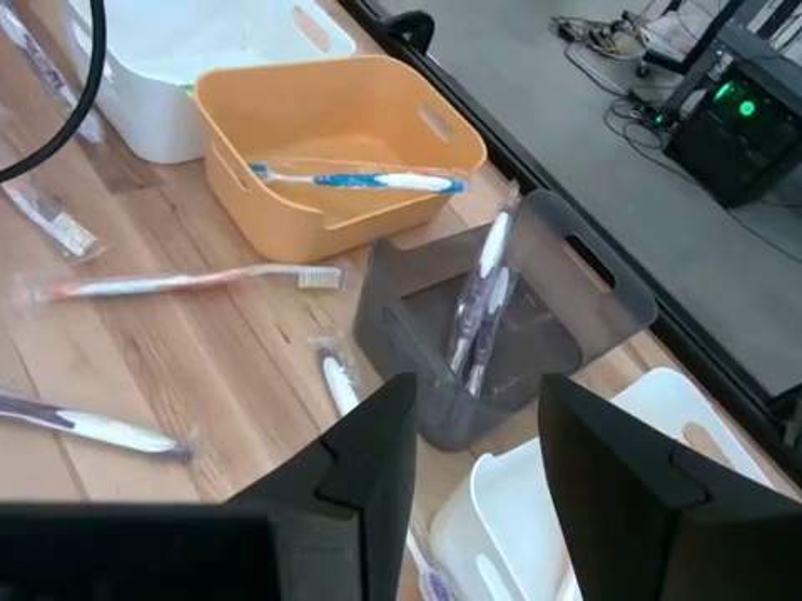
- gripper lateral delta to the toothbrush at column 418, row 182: 2 cm to the left
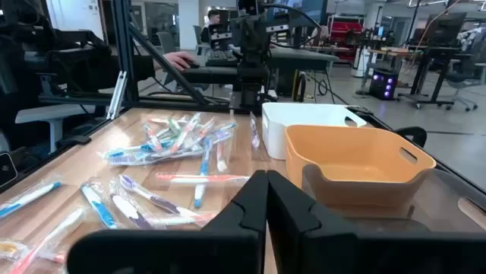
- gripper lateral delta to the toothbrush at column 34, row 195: 30 cm to the left
